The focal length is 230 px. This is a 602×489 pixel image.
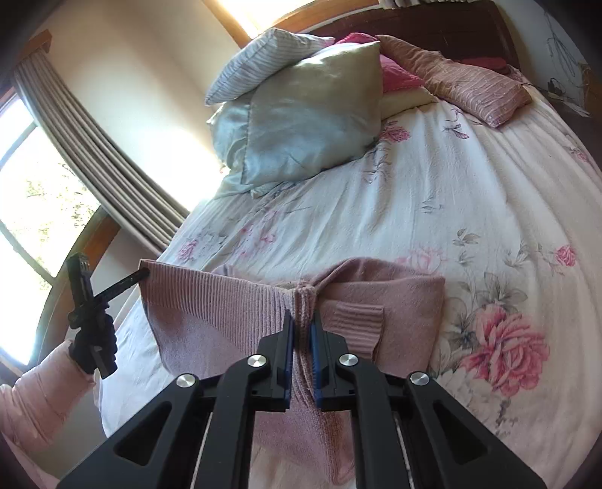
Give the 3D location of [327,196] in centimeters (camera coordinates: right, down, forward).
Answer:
(6.2, -13.8, 51.6)

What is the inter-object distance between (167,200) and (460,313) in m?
1.56

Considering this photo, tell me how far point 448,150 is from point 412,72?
42.6cm

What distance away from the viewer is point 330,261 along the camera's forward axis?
0.39 m

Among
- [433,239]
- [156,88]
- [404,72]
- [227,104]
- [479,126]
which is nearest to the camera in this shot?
[433,239]

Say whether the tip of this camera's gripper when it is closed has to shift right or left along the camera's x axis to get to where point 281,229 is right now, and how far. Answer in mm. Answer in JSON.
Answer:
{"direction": "left", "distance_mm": 45}

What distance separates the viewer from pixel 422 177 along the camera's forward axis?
418 millimetres

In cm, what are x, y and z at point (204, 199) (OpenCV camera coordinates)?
(-45.2, -26.5, 99.8)

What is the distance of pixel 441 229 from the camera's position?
1.072ft

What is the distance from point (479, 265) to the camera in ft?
0.82

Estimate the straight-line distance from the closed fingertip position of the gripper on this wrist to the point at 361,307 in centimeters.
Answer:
18.1

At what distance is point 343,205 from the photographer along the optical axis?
0.48m

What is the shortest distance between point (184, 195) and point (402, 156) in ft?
4.73

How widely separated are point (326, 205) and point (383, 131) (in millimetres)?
296

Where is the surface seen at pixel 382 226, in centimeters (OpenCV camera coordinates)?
(14.5, -5.3, 39.1)

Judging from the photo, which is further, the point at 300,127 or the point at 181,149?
the point at 181,149

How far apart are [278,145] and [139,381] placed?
0.78m

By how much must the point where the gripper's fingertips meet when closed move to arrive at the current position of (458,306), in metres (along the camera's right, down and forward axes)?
(0.197, 0.026, 0.108)

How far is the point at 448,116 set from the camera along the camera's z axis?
47.8cm

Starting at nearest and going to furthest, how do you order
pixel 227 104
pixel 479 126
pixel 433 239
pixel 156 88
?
pixel 433 239
pixel 479 126
pixel 227 104
pixel 156 88

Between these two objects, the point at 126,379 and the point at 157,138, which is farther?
the point at 157,138

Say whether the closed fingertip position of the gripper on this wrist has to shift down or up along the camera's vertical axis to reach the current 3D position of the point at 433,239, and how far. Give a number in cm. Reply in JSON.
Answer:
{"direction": "up", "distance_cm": 6.4}

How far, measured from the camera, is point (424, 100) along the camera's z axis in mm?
532

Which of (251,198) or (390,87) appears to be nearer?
(390,87)

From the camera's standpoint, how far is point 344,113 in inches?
19.85

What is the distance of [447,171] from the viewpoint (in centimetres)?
39.6

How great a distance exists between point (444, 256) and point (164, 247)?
1.45 meters
